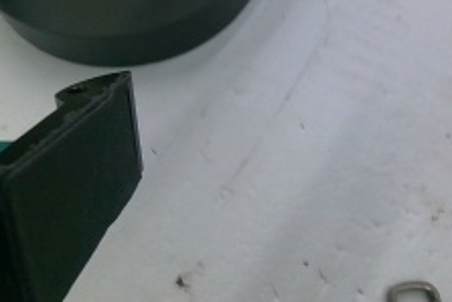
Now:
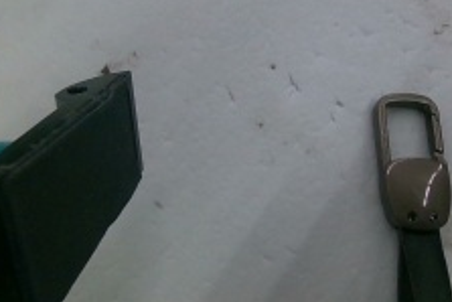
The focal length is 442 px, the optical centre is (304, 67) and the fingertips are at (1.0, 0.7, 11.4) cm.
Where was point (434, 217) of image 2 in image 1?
out of view
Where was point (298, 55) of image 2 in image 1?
[325, 251]
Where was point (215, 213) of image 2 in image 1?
out of view
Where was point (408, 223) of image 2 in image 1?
out of view
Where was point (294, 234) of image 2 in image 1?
out of view
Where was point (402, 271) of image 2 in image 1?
out of view
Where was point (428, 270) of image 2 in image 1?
out of view
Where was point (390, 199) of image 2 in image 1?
out of view
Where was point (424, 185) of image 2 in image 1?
out of view
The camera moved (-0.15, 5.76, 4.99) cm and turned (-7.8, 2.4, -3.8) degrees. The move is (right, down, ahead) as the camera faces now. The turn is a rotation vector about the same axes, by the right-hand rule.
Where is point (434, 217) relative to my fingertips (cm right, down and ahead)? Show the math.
Match in image 1: out of view, so can't triangulate
Estimated depth ~ 12.9 cm
Right of the camera = (x - centre x) * depth / focal length = (434 - 304) * 12.9 / 442 = 3.8 cm
Down from the camera = (y - centre y) * depth / focal length = (217 - 67) * 12.9 / 442 = 4.4 cm
From the fingertips = (right, down, depth) - fingertips = (3.8, 4.4, 12.9) - (1.0, 0.7, 11.4) = (2.8, 3.7, 1.5) cm
Would closing now pinch that exact spot? no
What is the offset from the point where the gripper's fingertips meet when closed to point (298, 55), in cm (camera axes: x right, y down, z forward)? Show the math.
Match in image 1: (325, 251)
Lens distortion: small
Without the rotation = (325, 251) rotated by (7.8, -2.4, 3.8) degrees = (296, 184)
Shift in y = 184 - 55 = 129 px
Pixels from centre = 184 - 67 = 117 px
Depth = (focal length * move down - pixels from centre * move ahead) / shift = (442 * 5.76 - 117 * 4.99) / 129 = (2545.92 - 583.83) / 129 = 1962.09 / 129 = 15.2 cm
Right of the camera = (x - centre x) * depth / focal length = (298 - 304) * 15.2 / 442 = -0.2 cm
Down from the camera = (y - centre y) * depth / focal length = (55 - 67) * 15.2 / 442 = -0.4 cm
From the fingertips = (right, down, depth) - fingertips = (-0.2, -0.4, 15.2) - (1.0, 0.7, 11.4) = (-1.2, -1.1, 3.8) cm
Would closing now pinch that exact spot? no
